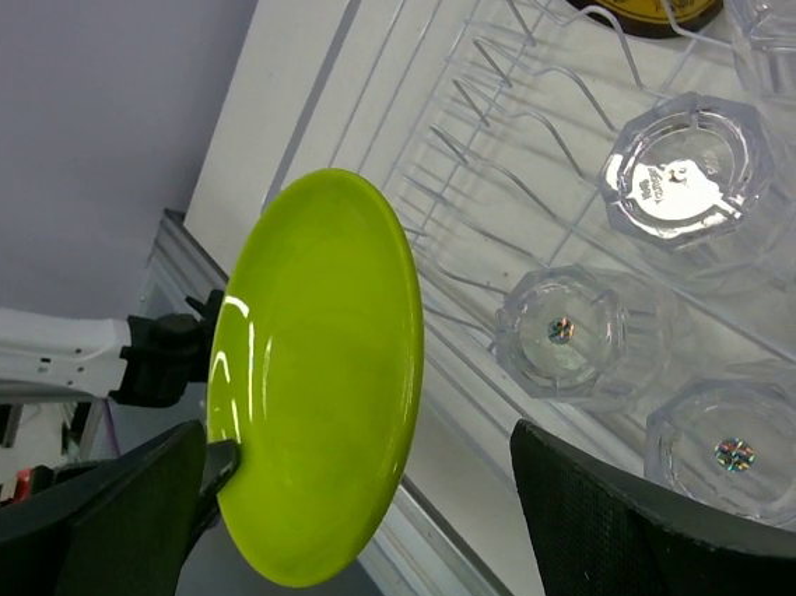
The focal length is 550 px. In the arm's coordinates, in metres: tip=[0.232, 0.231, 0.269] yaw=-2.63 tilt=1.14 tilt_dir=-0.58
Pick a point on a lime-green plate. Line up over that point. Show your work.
Lime-green plate: pixel (315, 377)
Going straight down, the gripper lands at: (398, 408)
Error right in the picture ≈ -0.056 m
Error up in the picture ≈ 0.009 m
Picture right, in the arm's axes = (cos(yaw), sin(yaw)) = (cos(-2.63), sin(-2.63)) = (-0.872, -0.490)
Picture up, in the arm's axes = (-sin(yaw), cos(yaw)) = (0.490, -0.872)
Move = error right · picture right + error up · picture up = -0.056 · (-0.872, -0.490) + 0.009 · (0.490, -0.872) = (0.053, 0.020) m
Goal = tip + move = (0.232, 0.231) + (0.053, 0.020) = (0.285, 0.251) m
Distance to move = √(0.053² + 0.020²) = 0.057 m
Lined up already (within 0.02 m)? 0.057 ≥ 0.02, so no
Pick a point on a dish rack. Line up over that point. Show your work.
Dish rack: pixel (490, 185)
Going straight down, the gripper lands at: (398, 408)
Error right in the picture ≈ -0.115 m, after correcting for the viewing angle (in raw pixels, the point is right of the landing spot)
Error up in the picture ≈ 0.156 m
Picture right, in the arm's axes = (cos(yaw), sin(yaw)) = (cos(-2.63), sin(-2.63)) = (-0.872, -0.490)
Picture up, in the arm's axes = (-sin(yaw), cos(yaw)) = (0.490, -0.872)
Move = error right · picture right + error up · picture up = -0.115 · (-0.872, -0.490) + 0.156 · (0.490, -0.872) = (0.177, -0.080) m
Goal = tip + move = (0.232, 0.231) + (0.177, -0.080) = (0.409, 0.151) m
Distance to move = √(0.177² + (-0.080)²) = 0.194 m
Lined up already (within 0.02 m)? 0.194 ≥ 0.02, so no
